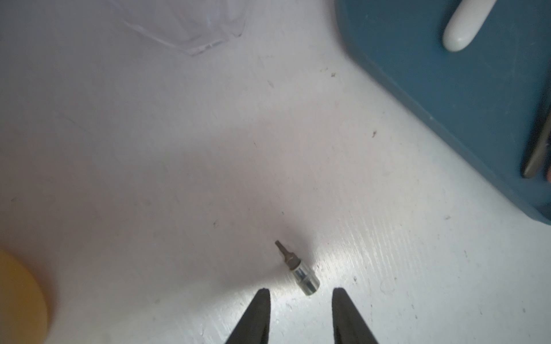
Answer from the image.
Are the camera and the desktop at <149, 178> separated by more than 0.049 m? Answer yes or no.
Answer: Yes.
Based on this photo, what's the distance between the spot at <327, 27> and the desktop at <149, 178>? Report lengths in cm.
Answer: Approximately 12.3 cm.
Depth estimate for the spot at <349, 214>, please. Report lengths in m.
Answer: Approximately 0.119 m.
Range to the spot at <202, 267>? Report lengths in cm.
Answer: Approximately 10.6 cm.
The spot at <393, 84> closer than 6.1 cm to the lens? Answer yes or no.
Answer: No.
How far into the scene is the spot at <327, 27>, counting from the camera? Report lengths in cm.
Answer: Approximately 10.8 cm.
